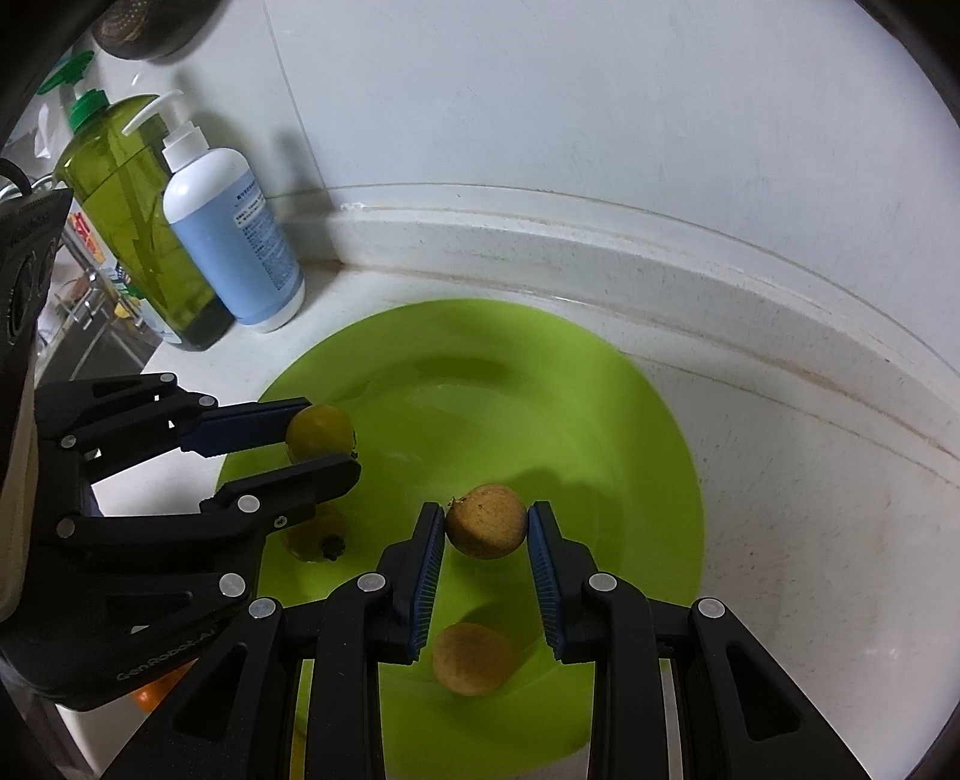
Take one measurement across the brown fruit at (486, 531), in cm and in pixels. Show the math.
True size ≈ 2.5 cm
Opposite edges: (486, 483), (486, 560)
Size in the image = 560 - 483 = 77 px
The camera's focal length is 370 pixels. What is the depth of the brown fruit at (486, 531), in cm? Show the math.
Depth = focal length × true size / size in the image = 370 × 2.5 / 77 = 12.0 cm
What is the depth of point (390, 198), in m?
0.206
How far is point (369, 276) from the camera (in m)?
0.246
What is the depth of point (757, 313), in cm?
15.8
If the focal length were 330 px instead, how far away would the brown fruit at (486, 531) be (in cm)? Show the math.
Depth = focal length × true size / size in the image = 330 × 2.5 / 77 = 10.7 cm
